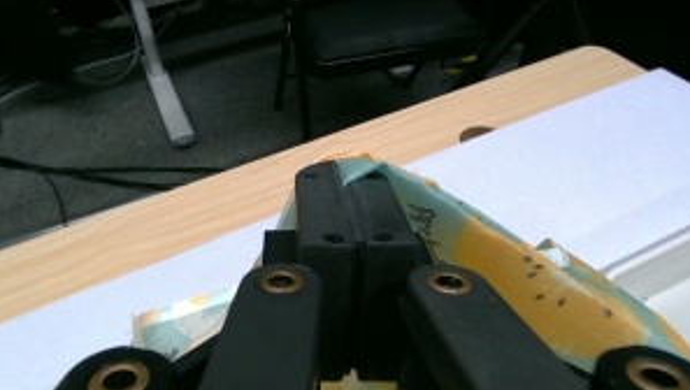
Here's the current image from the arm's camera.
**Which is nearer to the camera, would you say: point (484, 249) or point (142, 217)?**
point (484, 249)

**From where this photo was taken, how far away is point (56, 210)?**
about 1.28 m

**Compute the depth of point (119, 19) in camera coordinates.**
about 1.90 m

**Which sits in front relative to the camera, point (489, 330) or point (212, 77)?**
point (489, 330)

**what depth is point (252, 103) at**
about 1.61 m

